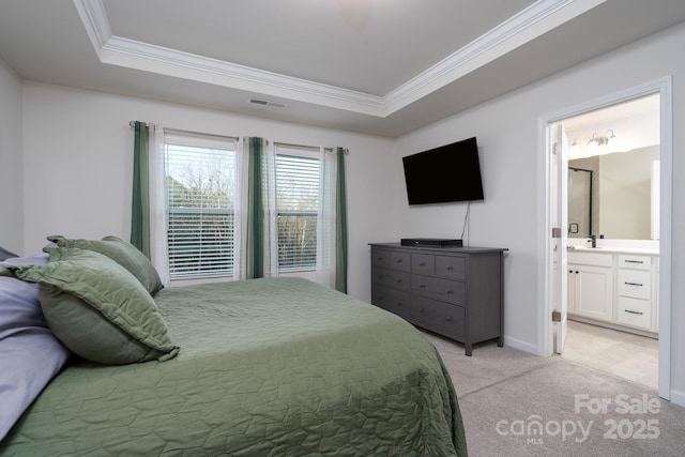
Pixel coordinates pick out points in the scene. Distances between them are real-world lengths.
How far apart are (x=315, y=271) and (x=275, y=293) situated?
1.84m

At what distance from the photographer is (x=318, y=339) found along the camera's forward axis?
4.17 feet

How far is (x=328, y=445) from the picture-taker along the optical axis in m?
1.06

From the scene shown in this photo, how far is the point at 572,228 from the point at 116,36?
5.34 meters

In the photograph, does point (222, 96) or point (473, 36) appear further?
point (222, 96)

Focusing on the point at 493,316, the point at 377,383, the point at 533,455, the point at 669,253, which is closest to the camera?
the point at 377,383

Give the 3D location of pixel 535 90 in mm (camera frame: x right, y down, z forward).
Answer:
(1677, -1199, 2828)

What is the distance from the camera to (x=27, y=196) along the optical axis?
2742mm

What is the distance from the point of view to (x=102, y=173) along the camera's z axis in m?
2.99

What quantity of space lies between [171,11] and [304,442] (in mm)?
2658

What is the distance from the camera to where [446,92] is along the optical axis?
3.04 metres

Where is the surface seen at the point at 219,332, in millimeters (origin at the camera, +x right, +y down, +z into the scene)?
(-504, 427, 1340)

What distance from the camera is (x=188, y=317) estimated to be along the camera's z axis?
1574mm

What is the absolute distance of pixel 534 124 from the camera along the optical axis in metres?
2.84

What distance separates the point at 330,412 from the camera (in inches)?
42.4

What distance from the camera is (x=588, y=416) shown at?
1894mm

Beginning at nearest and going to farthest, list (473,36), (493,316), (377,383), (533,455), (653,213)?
(377,383) < (533,455) < (473,36) < (493,316) < (653,213)

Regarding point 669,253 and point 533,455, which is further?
point 669,253

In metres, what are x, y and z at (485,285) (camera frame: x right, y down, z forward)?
(1.29, 0.51, 2.93)

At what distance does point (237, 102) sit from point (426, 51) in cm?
184

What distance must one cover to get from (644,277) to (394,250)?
8.28 feet

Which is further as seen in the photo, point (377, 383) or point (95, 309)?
point (377, 383)

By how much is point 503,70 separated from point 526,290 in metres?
1.89
